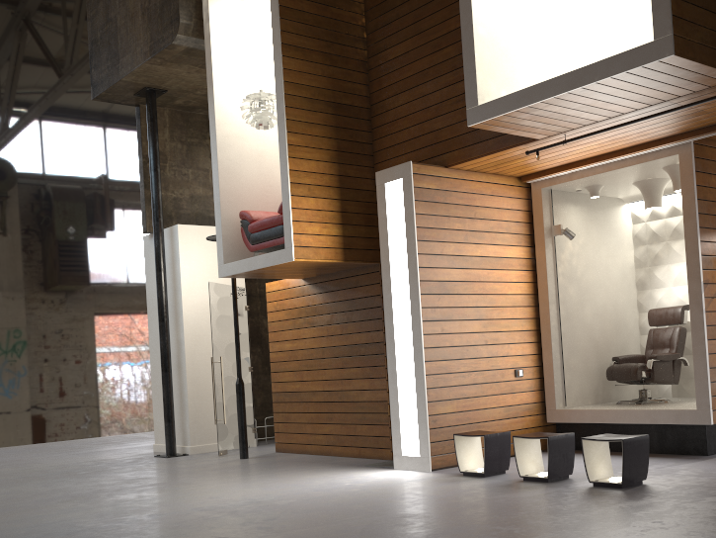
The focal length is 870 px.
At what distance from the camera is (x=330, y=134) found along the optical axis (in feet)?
31.9

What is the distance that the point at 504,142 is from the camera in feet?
27.7

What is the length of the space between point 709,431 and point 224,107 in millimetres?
6549

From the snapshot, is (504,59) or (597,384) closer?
(504,59)

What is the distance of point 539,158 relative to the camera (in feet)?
27.0

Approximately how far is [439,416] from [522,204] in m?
2.67

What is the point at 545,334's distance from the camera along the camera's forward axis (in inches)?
377

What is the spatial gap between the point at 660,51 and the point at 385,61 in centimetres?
432

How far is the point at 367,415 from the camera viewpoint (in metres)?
10.1

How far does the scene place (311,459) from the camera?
10418mm

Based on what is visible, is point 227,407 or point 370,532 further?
point 227,407

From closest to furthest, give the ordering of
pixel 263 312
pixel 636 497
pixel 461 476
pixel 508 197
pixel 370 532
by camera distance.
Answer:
pixel 370 532
pixel 636 497
pixel 461 476
pixel 508 197
pixel 263 312

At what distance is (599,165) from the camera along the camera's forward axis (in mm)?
9081

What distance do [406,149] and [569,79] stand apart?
312cm

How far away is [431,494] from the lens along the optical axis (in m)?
7.00

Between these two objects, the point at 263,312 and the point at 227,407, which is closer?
the point at 227,407

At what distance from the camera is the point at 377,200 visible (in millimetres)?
9197

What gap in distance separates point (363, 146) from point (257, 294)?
4.65 m

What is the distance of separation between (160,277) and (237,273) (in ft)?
8.48

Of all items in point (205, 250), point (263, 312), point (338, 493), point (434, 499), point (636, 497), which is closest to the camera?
point (636, 497)

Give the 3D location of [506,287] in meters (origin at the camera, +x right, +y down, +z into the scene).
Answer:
(1.61, 0.20, 9.43)

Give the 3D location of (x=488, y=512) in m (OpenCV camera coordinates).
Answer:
(0.92, 1.71, 6.01)

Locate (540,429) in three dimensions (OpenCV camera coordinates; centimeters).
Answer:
(203, 178, 951)
